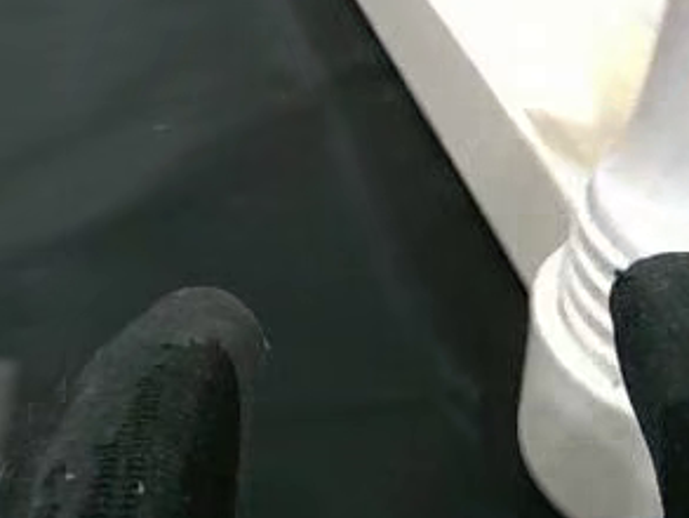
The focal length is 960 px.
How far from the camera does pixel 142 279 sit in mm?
238

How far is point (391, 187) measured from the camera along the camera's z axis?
0.270 m

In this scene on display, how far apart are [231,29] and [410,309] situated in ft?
0.488

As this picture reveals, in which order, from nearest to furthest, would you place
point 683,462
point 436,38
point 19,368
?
point 683,462 → point 19,368 → point 436,38

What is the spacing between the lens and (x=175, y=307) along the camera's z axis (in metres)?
0.094

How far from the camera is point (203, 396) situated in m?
0.080

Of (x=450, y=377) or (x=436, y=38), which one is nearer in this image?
(x=450, y=377)

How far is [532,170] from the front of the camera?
0.222 m

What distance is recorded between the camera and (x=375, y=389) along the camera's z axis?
214mm

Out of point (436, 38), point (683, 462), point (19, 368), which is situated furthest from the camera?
point (436, 38)

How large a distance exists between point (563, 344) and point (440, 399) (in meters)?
0.045

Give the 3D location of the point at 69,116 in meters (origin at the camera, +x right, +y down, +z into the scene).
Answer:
(-0.084, -0.044, 0.292)

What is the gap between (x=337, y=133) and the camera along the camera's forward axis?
0.289 meters

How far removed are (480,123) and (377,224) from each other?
0.039m

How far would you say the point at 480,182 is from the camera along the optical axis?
255 millimetres

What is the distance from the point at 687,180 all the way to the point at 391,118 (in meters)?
0.159

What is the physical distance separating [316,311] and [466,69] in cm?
7.8

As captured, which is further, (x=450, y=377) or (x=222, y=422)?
(x=450, y=377)

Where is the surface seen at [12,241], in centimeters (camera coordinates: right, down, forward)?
(-8.5, -0.5, 24.8)

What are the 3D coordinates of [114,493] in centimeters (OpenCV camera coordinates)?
(-1.6, 1.6, 6.7)

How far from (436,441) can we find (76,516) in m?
0.146

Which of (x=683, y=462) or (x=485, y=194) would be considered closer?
(x=683, y=462)

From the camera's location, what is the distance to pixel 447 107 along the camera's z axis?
272 mm
